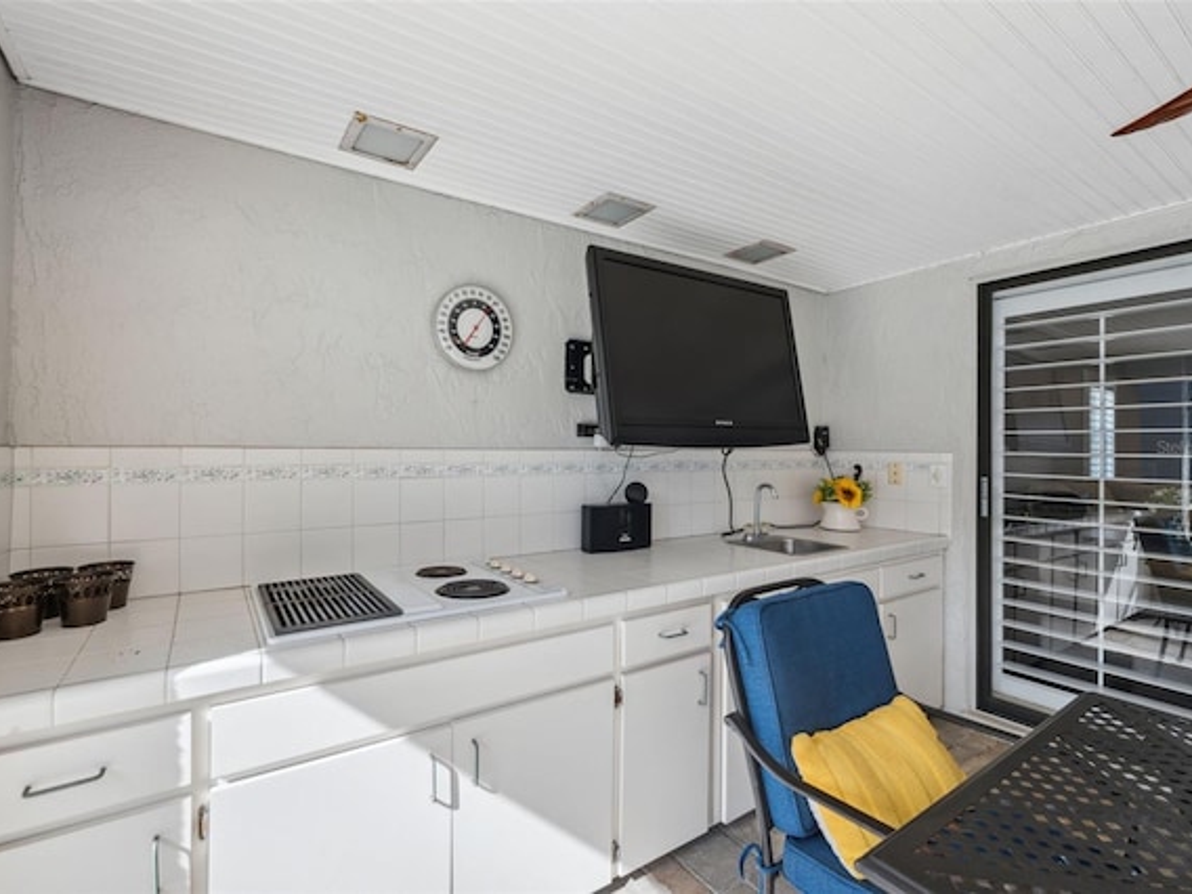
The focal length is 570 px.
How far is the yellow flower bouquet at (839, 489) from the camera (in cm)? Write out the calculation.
Opposite edges: (815, 487), (871, 494)
Physical size ≈ 31.0 cm
Size in the image = √((871 - 815)² + (494 - 487)²) = 56 px
Distance = focal length × physical size / size in the image = 570 × 31.0 / 56 = 315.5 cm
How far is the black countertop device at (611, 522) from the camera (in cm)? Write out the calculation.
Opposite edges: (630, 482), (629, 550)
Physical size ≈ 28.6 cm
Size in the image = √((630 - 629)² + (550 - 482)²) = 68 px
Distance = focal length × physical size / size in the image = 570 × 28.6 / 68 = 239.7 cm
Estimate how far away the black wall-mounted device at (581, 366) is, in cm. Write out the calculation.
Opposite edges: (578, 338), (579, 394)
Physical size ≈ 24.2 cm
Size in the image = √((579 - 578)² + (394 - 338)²) = 56 px
Distance = focal length × physical size / size in the image = 570 × 24.2 / 56 = 246.3 cm
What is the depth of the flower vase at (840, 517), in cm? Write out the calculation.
Opposite edges: (820, 514), (866, 519)
Physical size ≈ 25.3 cm
Size in the image = √((866 - 820)² + (519 - 514)²) = 46 px
Distance = focal length × physical size / size in the image = 570 × 25.3 / 46 = 313.5 cm
